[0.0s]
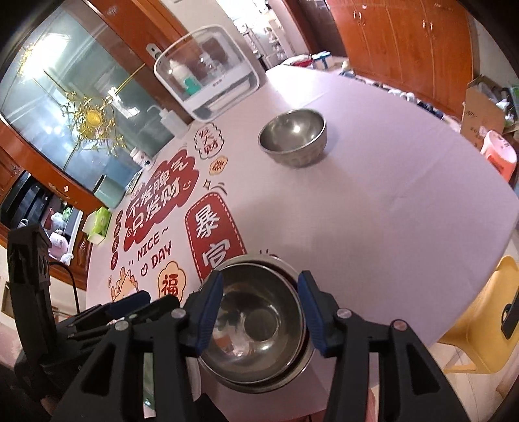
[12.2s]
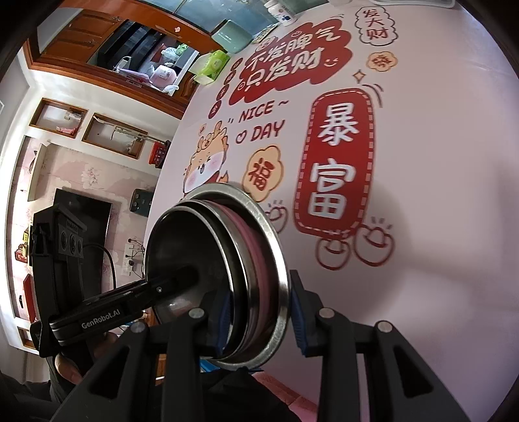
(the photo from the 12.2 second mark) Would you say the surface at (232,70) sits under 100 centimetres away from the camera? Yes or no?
yes
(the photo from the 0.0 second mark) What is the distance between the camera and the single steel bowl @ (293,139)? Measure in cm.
30.3 centimetres
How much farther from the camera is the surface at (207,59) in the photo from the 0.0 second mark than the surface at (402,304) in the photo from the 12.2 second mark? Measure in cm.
30.5 centimetres
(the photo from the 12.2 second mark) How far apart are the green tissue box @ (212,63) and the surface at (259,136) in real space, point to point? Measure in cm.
50.3 centimetres
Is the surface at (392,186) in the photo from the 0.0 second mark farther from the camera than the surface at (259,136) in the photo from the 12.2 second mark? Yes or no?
no
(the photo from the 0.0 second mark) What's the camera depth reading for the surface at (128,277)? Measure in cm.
40.7 centimetres
